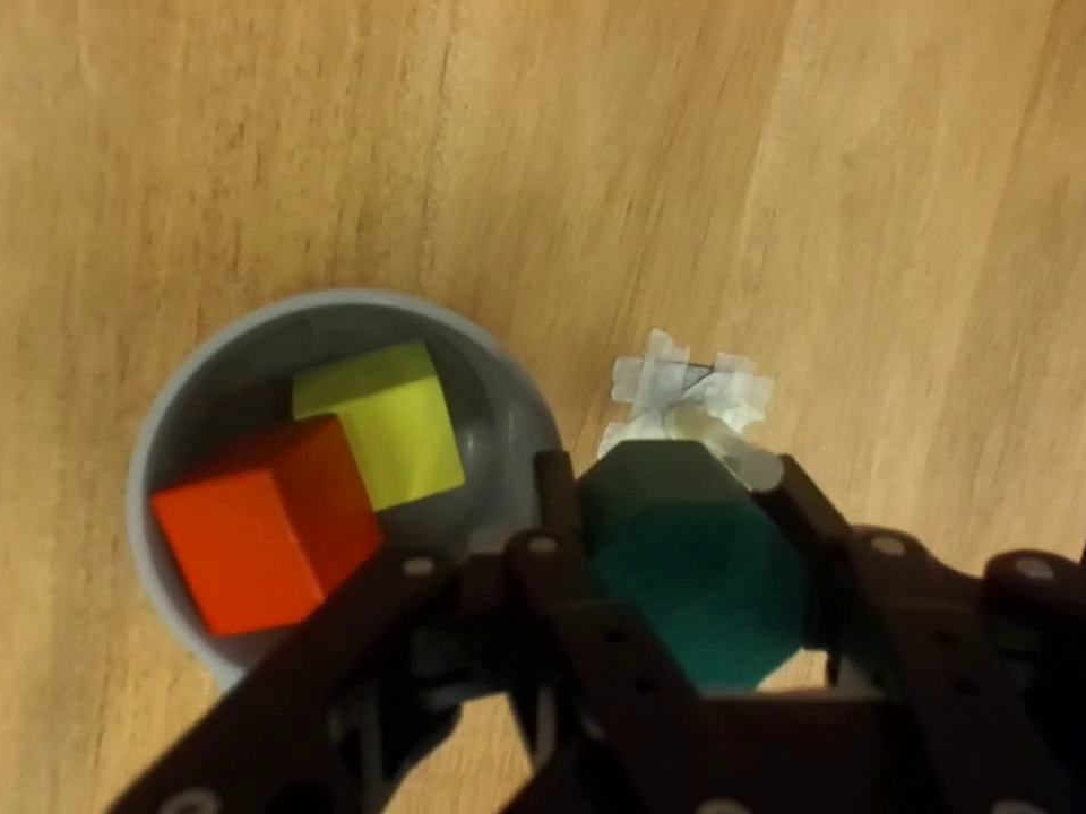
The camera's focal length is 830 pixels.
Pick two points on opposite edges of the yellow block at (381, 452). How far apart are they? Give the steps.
Real span ≈ 3.9 cm
Edge pixels: (354, 356), (397, 506)
Apparent span = √((397 − 354)² + (506 − 356)²) = 156 px
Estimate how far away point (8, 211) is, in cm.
19.4
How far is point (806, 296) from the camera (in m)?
0.236
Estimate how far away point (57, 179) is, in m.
0.195
